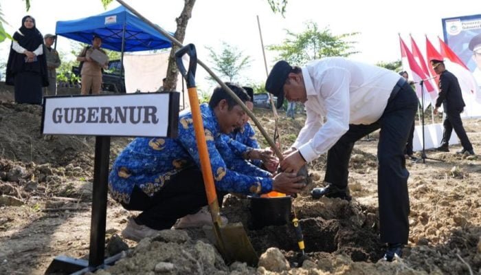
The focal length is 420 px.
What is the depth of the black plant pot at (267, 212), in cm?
313.3
